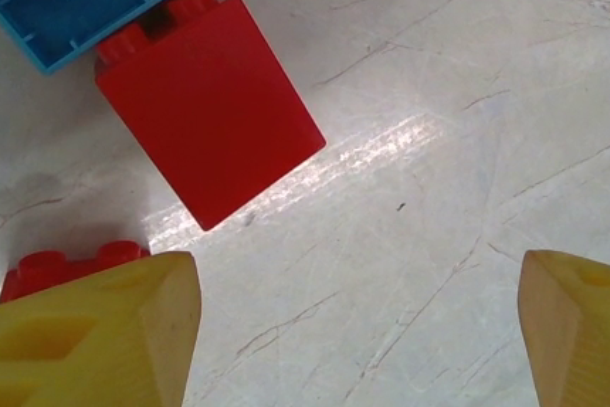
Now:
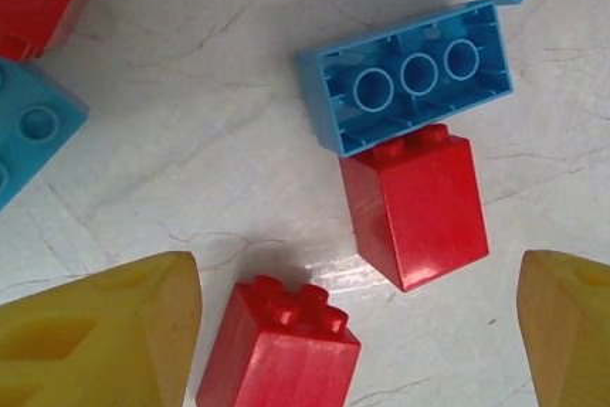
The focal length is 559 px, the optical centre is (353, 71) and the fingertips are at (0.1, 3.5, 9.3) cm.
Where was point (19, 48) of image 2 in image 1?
out of view
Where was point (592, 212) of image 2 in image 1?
[504, 38]
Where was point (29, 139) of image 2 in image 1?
out of view
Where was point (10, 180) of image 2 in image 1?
out of view
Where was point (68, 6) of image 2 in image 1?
out of view
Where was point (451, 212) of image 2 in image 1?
[246, 105]
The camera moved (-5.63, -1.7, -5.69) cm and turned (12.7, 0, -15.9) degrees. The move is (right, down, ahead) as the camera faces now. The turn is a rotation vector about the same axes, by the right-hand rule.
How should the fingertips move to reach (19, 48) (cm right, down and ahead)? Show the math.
Match in image 1: out of view, so can't triangulate
Estimated depth ~ 11.0 cm
Right of the camera = (x - centre x) * depth / focal length = (19 - 353) * 11.0 / 559 = -6.6 cm
Down from the camera = (y - centre y) * depth / focal length = (48 - 71) * 11.0 / 559 = -0.5 cm
Offset = (right, down, depth) - fingertips = (-6.6, -0.5, 11.0) - (0.1, 3.5, 9.3) = (-6.7, -4.0, 1.7) cm
If I closed now, would that point be between the fingertips? no
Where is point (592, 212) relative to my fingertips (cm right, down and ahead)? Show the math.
Match in image 1: (504, 38)
Lens distortion: small
Corrected for the turn = (504, 38) rotated by (-12.7, 0, 15.9) degrees = (493, 205)
Parallax in x = 493 - 592 = -99 px
Pixels from centre = 493 - 353 = 140 px
Depth = (focal length * move right - pixels from centre * move ahead) / parallax = (559 * (-5.63) - 140 * (-5.69)) / (-99) = (-3147.17 - (-796.6)) / (-99) = -2350.57 / (-99) = 23.7 cm
Right of the camera = (x - centre x) * depth / focal length = (592 - 353) * 23.7 / 559 = 10.1 cm
Down from the camera = (y - centre y) * depth / focal length = (212 - 71) * 23.7 / 559 = 6.0 cm
Offset = (right, down, depth) - fingertips = (10.1, 6.0, 23.7) - (0.1, 3.5, 9.3) = (10.0, 2.5, 14.4) cm
If I closed now, would that point be between the fingertips? no
